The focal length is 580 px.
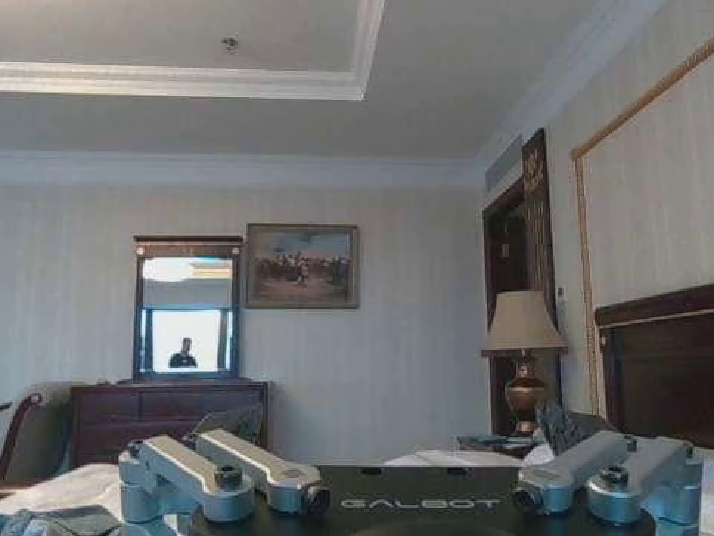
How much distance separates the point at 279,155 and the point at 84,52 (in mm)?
1473

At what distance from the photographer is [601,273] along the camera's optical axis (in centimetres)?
253.0

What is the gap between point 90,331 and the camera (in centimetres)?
393.2

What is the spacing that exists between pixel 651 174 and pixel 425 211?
86.63 inches

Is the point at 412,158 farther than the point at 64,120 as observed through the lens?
Yes

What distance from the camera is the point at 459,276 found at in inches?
165.79

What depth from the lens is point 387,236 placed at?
4.22 meters

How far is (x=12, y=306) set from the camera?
3921 millimetres

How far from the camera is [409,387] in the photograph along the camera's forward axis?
4.04 m

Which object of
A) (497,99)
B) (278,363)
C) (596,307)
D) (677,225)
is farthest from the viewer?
(278,363)

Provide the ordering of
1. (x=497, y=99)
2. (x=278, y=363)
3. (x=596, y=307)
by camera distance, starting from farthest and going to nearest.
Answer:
(x=278, y=363), (x=497, y=99), (x=596, y=307)

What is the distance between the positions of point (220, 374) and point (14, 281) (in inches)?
60.57

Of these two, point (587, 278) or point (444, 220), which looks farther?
point (444, 220)

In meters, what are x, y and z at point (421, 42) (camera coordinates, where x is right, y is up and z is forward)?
(0.311, 1.089, 2.800)

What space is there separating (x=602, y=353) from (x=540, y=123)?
1458 millimetres

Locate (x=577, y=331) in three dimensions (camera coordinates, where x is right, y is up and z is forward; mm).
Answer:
(1064, -307, 2745)

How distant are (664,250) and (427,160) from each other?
2.43 meters

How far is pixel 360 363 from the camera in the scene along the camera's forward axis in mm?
4044

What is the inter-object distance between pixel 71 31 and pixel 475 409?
332.5cm

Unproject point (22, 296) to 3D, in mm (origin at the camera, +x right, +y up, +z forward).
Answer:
(-2260, -192, 3939)

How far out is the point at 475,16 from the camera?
259.9 centimetres

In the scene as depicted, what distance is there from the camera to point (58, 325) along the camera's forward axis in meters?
3.92

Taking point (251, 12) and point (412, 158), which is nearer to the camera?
point (251, 12)
